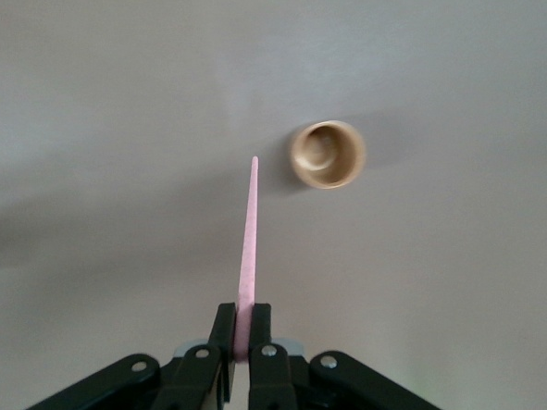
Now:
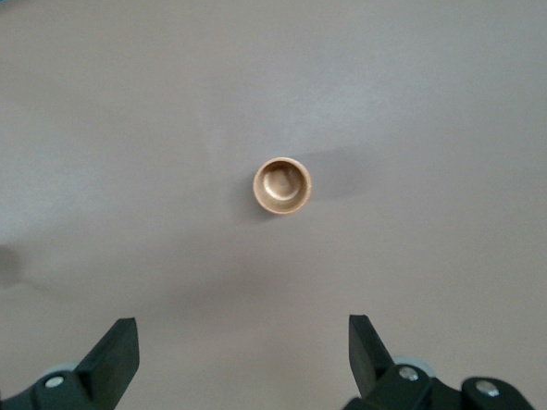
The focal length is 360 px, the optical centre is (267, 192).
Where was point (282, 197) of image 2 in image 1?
[315, 166]
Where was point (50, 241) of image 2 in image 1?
[41, 217]
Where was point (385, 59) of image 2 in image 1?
[438, 5]
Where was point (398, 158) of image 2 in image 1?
[444, 123]
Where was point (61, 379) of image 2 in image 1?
on the gripper
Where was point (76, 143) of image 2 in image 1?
[67, 102]
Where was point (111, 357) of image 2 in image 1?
on the gripper
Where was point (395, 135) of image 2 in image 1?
[443, 96]
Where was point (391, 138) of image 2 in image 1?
[439, 99]
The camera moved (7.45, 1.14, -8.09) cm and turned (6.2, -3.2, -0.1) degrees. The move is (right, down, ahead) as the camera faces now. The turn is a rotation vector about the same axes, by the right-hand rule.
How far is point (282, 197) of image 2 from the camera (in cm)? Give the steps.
Match in image 1: (315, 166)
Lens distortion: small
Corrected for the turn = (315, 166) rotated by (-6.2, 3.2, 0.1) degrees = (336, 205)
Disparity in x = 336 − 282 = 54 px
Pixels from centre = 336 − 267 = 69 px
Depth = (focal length × move right − pixels from centre × move ahead) / disparity = (360 × 7.45 − 69 × (-8.09)) / 54 = (2682 − (-558.21)) / 54 = 3240.21 / 54 = 60.0 cm
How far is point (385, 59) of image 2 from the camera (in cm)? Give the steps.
Match in image 1: (438, 5)
Lens distortion: small
Corrected for the turn = (438, 5) rotated by (-6.2, 3.2, 0.1) degrees = (454, 48)
Disparity in x = 454 − 385 = 69 px
Pixels from centre = 454 − 267 = 187 px
Depth = (focal length × move right − pixels from centre × move ahead) / disparity = (360 × 7.45 − 187 × (-8.09)) / 69 = (2682 − (-1512.83)) / 69 = 4194.83 / 69 = 60.8 cm
